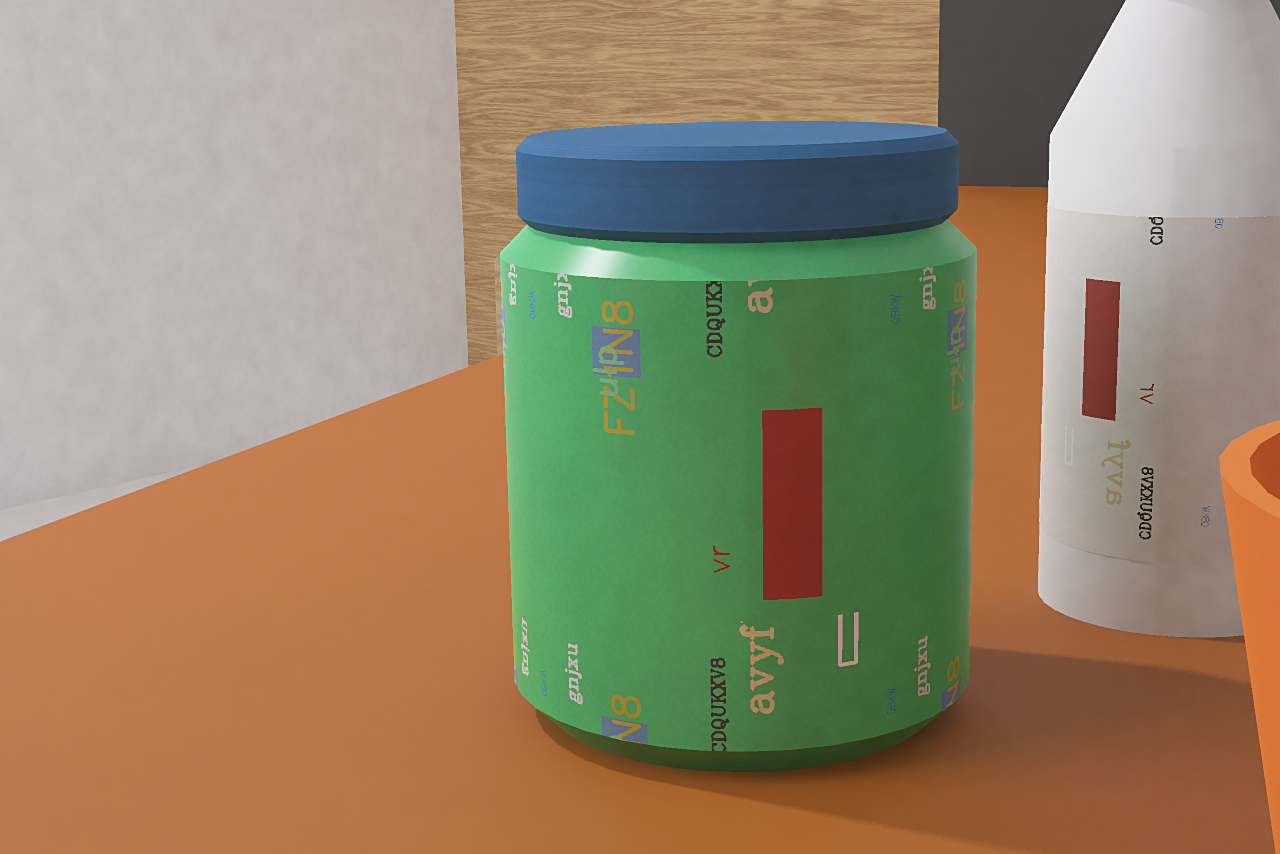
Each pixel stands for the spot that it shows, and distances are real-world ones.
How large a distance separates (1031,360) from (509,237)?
12.506 feet

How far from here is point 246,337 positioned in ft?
13.423

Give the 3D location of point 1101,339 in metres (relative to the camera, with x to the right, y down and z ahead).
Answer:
(0.090, -0.017, 0.369)

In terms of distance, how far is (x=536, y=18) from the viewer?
4257mm

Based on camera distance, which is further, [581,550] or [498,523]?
[498,523]

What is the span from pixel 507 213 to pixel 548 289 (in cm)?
416.2

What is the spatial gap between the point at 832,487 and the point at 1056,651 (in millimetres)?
93

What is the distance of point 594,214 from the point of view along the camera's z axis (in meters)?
0.296

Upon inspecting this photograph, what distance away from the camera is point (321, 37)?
163.09 inches

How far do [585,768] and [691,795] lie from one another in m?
0.021

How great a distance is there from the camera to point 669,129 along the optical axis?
335 mm

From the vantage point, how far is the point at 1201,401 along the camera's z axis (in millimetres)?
362

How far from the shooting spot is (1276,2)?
125.8cm

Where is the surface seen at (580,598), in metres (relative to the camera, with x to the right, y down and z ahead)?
(-0.010, 0.028, 0.308)

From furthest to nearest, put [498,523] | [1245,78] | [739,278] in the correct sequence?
[498,523]
[1245,78]
[739,278]

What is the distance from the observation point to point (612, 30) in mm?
4113

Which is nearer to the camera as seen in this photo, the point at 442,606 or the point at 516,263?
the point at 516,263

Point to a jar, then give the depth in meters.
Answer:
(740,438), 0.292 meters
